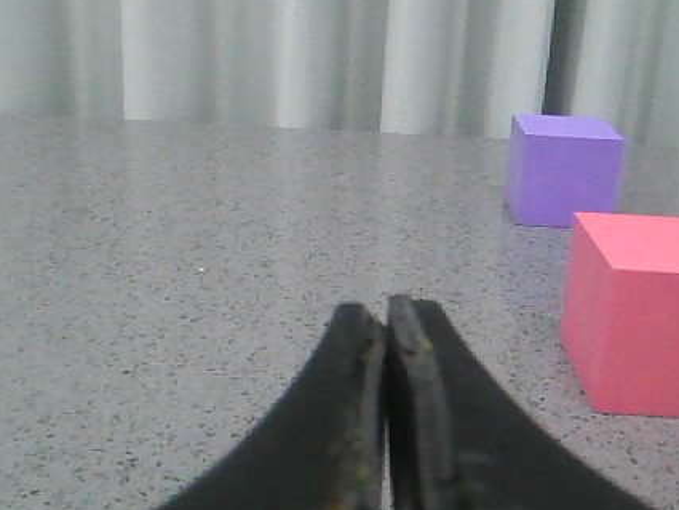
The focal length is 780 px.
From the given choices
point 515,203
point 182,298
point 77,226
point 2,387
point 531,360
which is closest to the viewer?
point 2,387

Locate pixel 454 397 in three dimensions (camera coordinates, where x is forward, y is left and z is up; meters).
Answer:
(0.089, -0.013, -0.016)

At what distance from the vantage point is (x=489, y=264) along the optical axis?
433 millimetres

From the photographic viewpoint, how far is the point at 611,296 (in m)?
0.287

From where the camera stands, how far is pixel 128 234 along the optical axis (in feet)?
1.500

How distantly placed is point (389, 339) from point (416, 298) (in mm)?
277

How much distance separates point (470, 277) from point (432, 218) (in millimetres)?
91

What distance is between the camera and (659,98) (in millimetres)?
726

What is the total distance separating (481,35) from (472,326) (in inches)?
16.12

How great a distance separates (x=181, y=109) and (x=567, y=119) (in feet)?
1.216

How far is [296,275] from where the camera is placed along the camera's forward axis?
41.2 centimetres

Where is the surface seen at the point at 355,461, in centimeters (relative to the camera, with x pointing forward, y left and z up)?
(7.7, -0.2, -1.9)

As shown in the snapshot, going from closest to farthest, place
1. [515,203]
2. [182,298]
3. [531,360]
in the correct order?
[531,360]
[182,298]
[515,203]

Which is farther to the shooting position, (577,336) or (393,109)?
(393,109)

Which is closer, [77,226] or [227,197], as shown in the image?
[77,226]

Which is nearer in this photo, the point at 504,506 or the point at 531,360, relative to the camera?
the point at 504,506

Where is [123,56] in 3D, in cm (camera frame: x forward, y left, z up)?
(68.9, 18.9, 17.4)

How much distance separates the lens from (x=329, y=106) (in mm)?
728

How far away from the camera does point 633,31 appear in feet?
2.237

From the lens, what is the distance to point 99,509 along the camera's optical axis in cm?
25.3

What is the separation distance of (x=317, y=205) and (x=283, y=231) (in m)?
0.051

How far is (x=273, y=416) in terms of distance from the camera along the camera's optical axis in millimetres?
88
